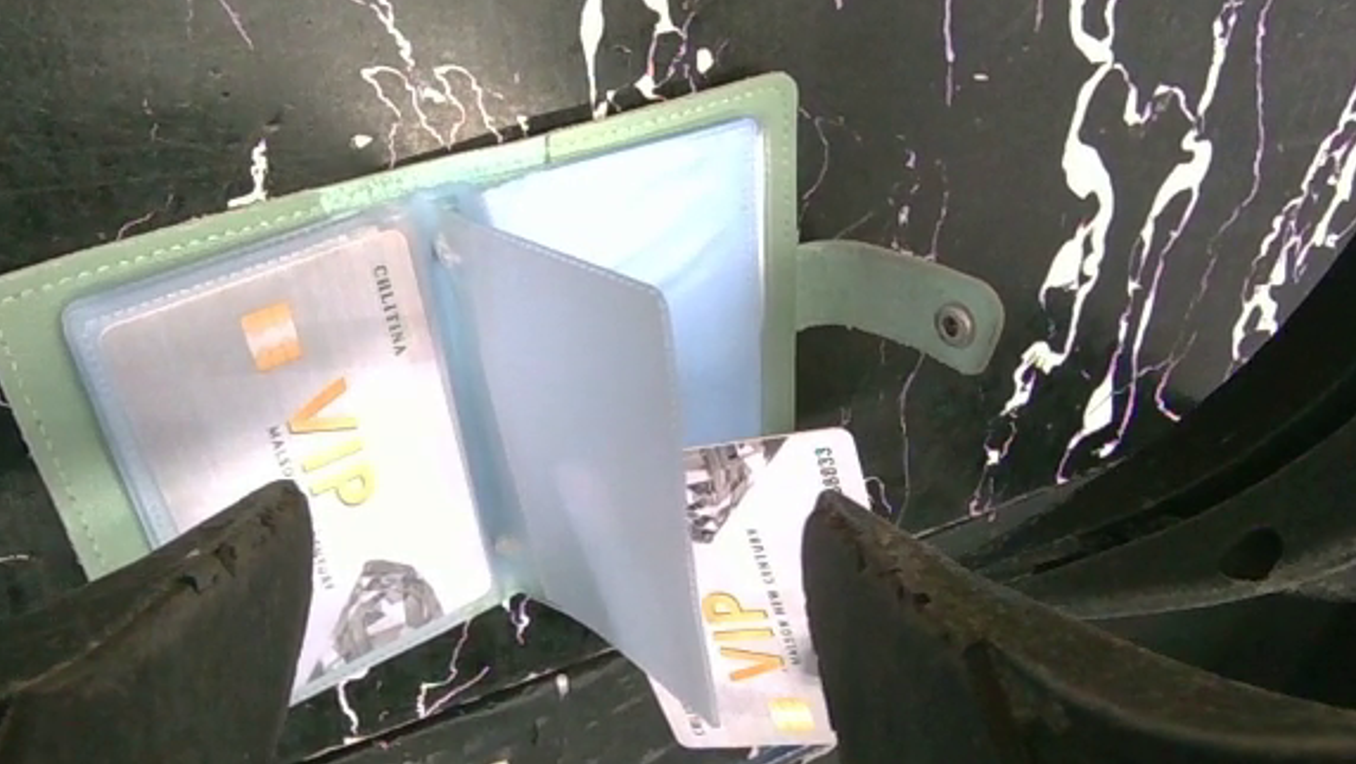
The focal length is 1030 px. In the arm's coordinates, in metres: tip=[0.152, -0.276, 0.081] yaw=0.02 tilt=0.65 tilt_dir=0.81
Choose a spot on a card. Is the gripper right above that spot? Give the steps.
Card: pixel (759, 480)
Spot straight below the gripper: (416, 372)
Error right in the image ≈ 0.044 m
Error up in the image ≈ -0.010 m
Image right, in the arm's axes = (cos(yaw), sin(yaw)) = (cos(0.02), sin(0.02)) = (1.000, 0.020)
Image up, in the arm's axes = (-sin(yaw), cos(yaw)) = (-0.020, 1.000)
Move = error right · image right + error up · image up = 0.044 · (1.000, 0.020) + (-0.010) · (-0.020, 1.000) = (0.044, -0.009) m
Target = tip + move = (0.152, -0.276) + (0.044, -0.009) = (0.196, -0.285) m
Distance to move = √(0.044² + (-0.009)²) = 0.045 m
Lined up (within 0.02 m)? 0.045 ≥ 0.02, so no
